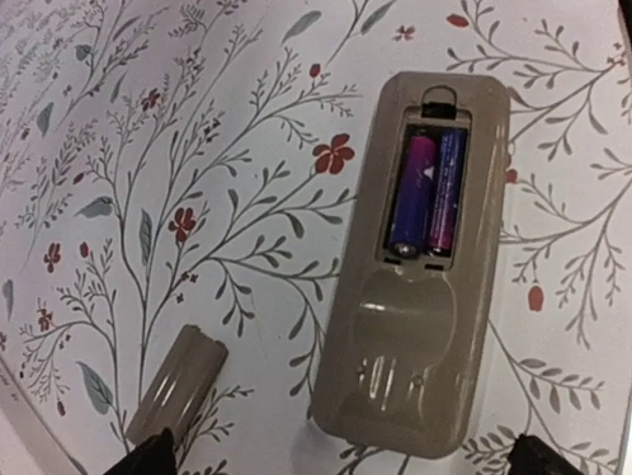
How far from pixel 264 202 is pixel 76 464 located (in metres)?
0.16

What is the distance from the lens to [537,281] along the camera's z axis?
13.0cm

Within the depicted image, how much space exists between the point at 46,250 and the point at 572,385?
0.26 metres

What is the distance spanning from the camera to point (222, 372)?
15.8 centimetres

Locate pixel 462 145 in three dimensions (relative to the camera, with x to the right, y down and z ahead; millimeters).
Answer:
(48, -30, 134)

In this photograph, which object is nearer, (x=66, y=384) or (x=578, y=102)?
(x=578, y=102)

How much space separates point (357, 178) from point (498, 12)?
0.11 m

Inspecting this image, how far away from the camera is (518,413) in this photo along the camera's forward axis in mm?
119

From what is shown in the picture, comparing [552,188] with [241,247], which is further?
[241,247]

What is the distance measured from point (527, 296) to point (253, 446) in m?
0.11

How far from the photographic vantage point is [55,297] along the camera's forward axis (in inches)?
8.09

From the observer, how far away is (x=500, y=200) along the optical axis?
12.9cm

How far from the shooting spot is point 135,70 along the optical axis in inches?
9.57

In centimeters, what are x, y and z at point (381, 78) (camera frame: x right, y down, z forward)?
(2.8, -6.9, 17.7)

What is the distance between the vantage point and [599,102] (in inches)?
5.52

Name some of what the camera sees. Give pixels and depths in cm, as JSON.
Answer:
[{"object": "beige remote control", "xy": [411, 327], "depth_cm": 12.0}]

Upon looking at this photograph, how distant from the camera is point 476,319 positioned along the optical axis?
0.379 ft

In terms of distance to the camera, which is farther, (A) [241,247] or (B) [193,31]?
(B) [193,31]
